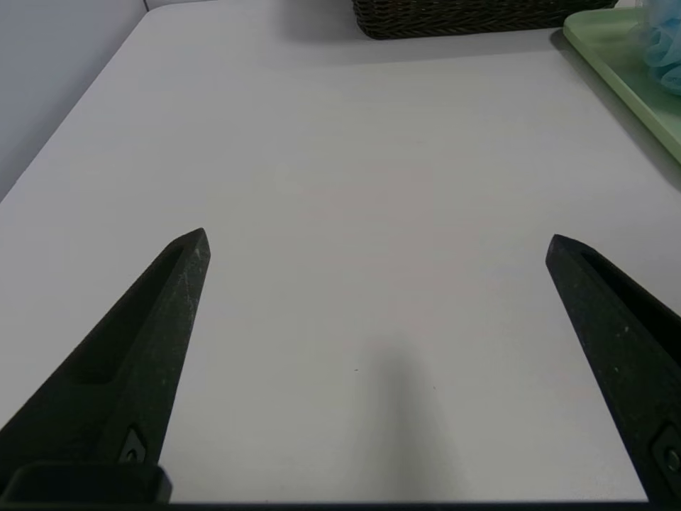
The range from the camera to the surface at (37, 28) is 358 millimetres.
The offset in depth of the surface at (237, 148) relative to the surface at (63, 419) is 253 millimetres.
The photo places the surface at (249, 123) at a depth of 342 millimetres.
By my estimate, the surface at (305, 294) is 224 millimetres from the camera.
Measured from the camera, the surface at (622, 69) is 355 millimetres away.
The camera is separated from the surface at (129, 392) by 74 millimetres.
